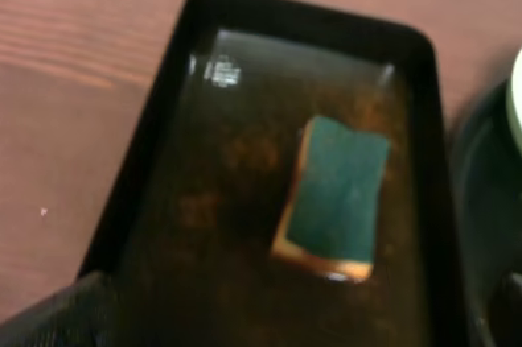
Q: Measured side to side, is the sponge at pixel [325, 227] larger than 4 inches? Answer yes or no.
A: no
